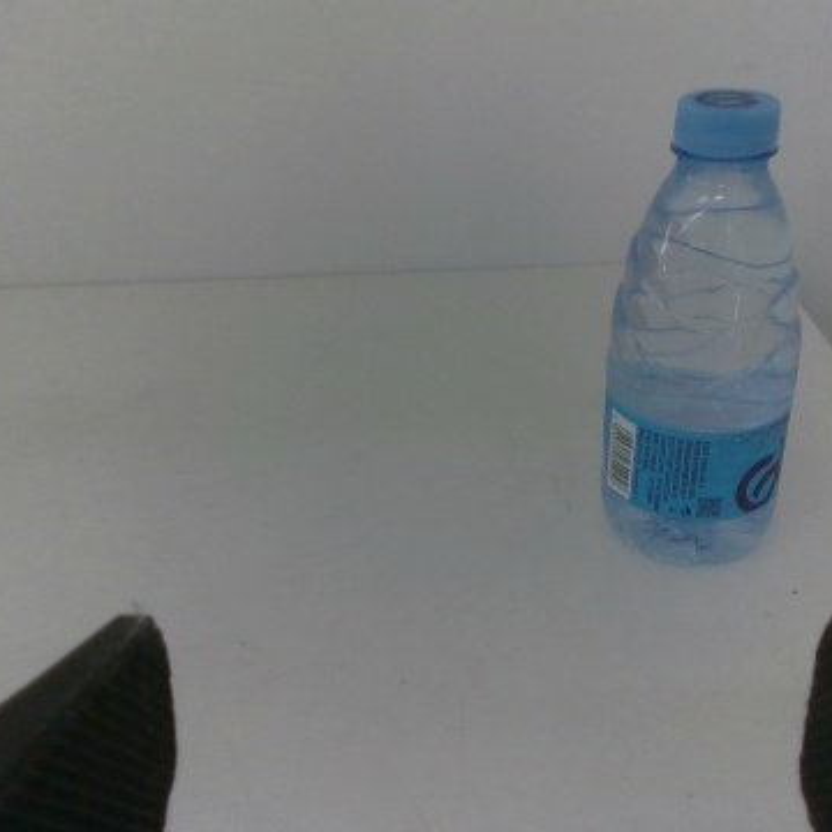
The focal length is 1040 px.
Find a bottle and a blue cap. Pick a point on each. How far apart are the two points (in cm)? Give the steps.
Bottle: pixel (703, 336), depth ≈ 34.4 cm
Blue cap: pixel (724, 116), depth ≈ 30.9 cm
Offset across the image ≈ 6.2 cm
Depth offset = 34.4 - 30.9 = 3.5 cm
Distance = √(offset across the image² + depth offset²) = √(6.2² + 3.5²) = 7.1 cm
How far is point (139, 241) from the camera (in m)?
0.62
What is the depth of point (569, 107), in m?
0.59
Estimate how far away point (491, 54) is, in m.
0.57
